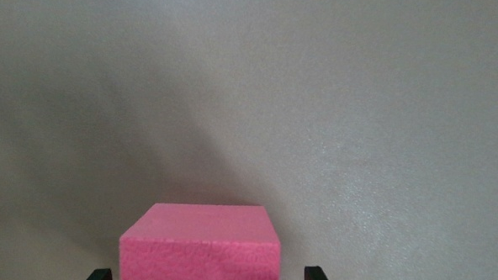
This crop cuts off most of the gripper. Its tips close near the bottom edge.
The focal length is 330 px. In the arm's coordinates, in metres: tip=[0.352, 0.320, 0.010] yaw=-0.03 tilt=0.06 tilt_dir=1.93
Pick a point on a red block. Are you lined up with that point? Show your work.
Red block: pixel (200, 277)
Where the gripper would land: (209, 271)
Offset right in the picture ≈ 0.000 m
Offset up in the picture ≈ 0.019 m
Picture right, in the arm's axes = (cos(yaw), sin(yaw)) = (cos(-0.03), sin(-0.03)) = (1.000, -0.030)
Picture up, in the arm's axes = (-sin(yaw), cos(yaw)) = (0.030, 1.000)
Move = offset right * picture right + offset up * picture up = 0.000 * (1.000, -0.030) + 0.019 * (0.030, 1.000) = (0.001, 0.019) m
New position = tip + move = (0.352, 0.320) + (0.001, 0.019) = (0.353, 0.339) m
Length of the move = sqrt(0.001^2 + 0.019^2) = 0.019 m
Lined up (within 0.02 m)? 0.019 < 0.02, so yes
